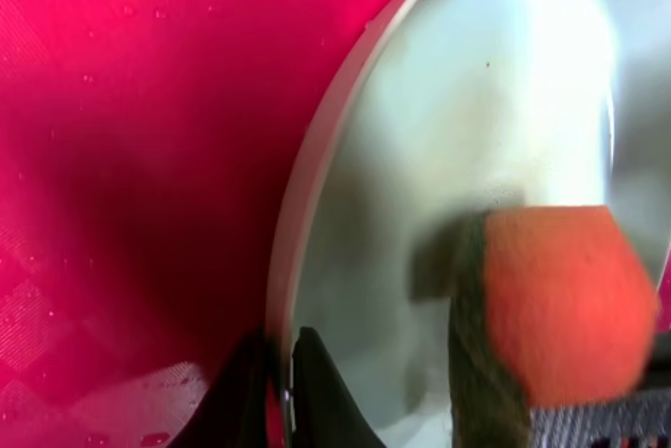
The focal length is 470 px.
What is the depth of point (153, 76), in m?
0.083
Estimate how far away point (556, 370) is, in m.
0.100
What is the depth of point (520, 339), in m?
0.102
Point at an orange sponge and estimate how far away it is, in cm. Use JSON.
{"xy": [568, 288], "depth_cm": 9.9}
